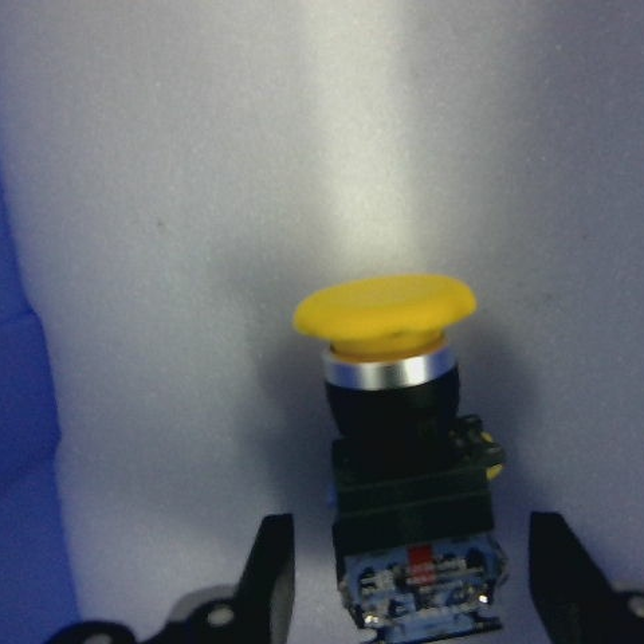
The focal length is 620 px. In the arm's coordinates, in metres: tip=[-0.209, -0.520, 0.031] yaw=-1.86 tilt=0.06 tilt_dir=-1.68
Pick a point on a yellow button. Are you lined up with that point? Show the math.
Yellow button: pixel (379, 318)
Spot straight below the gripper: (410, 546)
Gap right in the image ≈ -0.008 m
Gap up in the image ≈ 0.060 m
Image right, in the arm's axes = (cos(yaw), sin(yaw)) = (cos(-1.86), sin(-1.86)) = (-0.285, -0.958)
Image up, in the arm's axes = (-sin(yaw), cos(yaw)) = (0.958, -0.285)
Move = gap right · image right + gap up · image up = -0.008 · (-0.285, -0.958) + 0.060 · (0.958, -0.285) = (0.060, -0.009) m
Goal = tip + move = (-0.209, -0.520) + (0.060, -0.009) = (-0.149, -0.529) m
Distance to move = √(0.060² + (-0.009)²) = 0.061 m
Lined up (within 0.02 m)? 0.061 ≥ 0.02, so no
